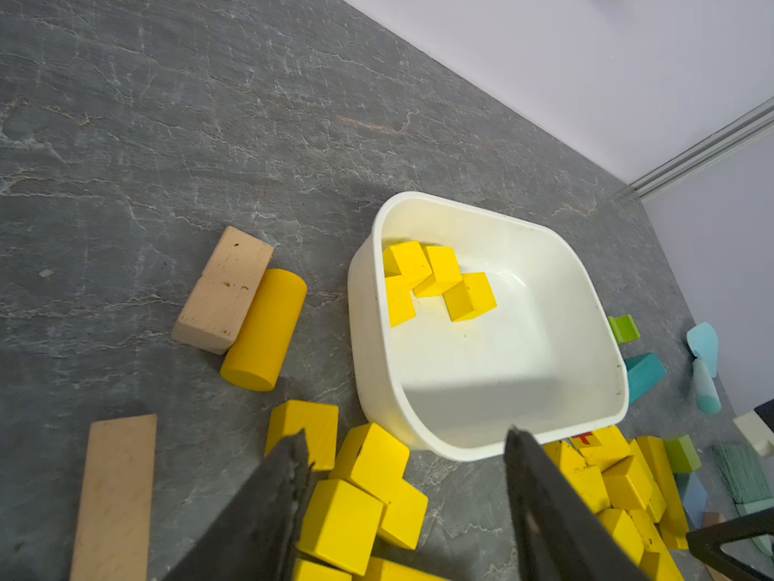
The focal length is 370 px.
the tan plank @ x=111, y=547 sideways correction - left: 114 mm
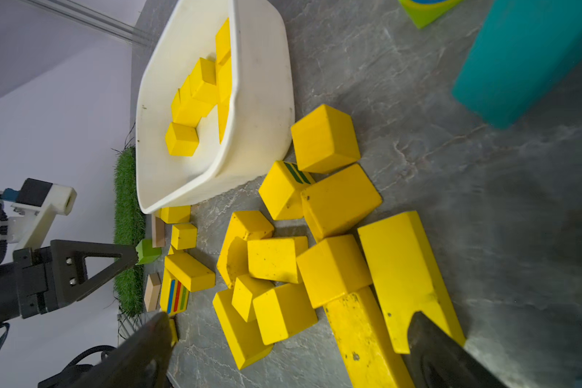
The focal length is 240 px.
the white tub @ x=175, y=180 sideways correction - left: 159 mm
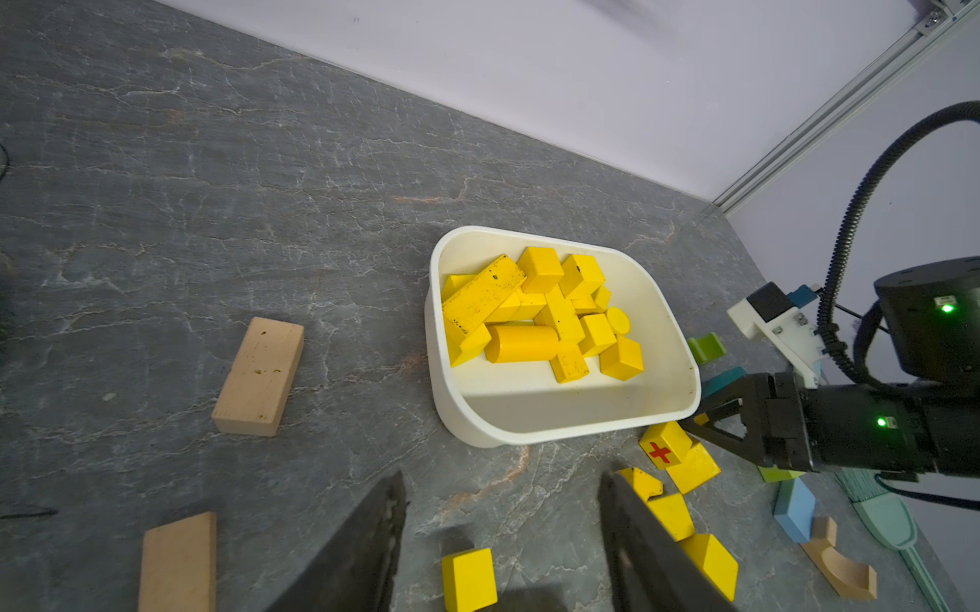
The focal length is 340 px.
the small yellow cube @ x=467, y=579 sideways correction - left: 15 mm
